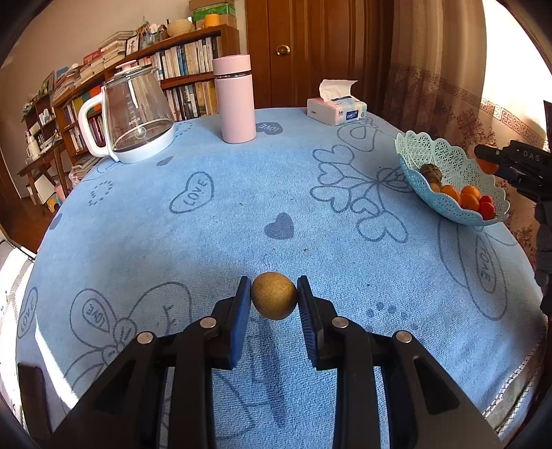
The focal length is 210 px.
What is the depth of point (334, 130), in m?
0.393
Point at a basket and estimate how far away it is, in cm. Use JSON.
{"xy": [445, 155], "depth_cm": 28.1}
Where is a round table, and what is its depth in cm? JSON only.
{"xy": [242, 207], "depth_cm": 23.9}
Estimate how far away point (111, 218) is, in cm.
22.7
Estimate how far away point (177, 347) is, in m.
0.067
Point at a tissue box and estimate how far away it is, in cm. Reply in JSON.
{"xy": [336, 111], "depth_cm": 39.3}
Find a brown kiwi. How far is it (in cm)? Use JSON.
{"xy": [273, 299], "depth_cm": 11.0}
